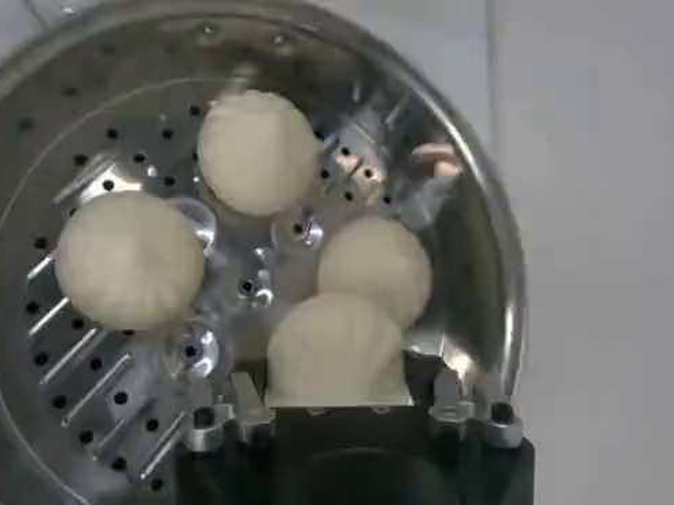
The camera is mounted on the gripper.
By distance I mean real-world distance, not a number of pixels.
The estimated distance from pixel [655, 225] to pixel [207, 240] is 0.429m.
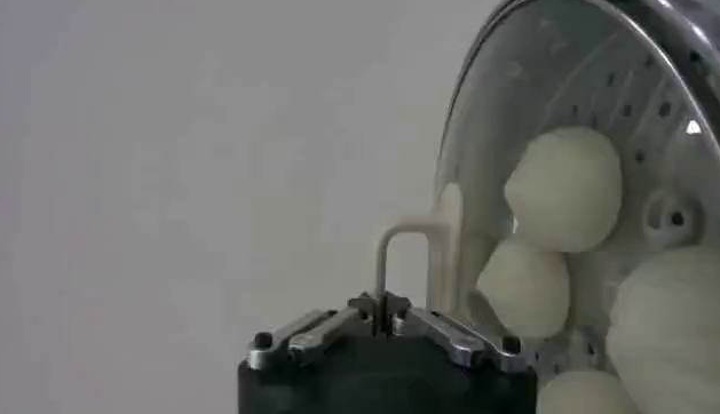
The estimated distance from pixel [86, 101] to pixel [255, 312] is 0.344m.
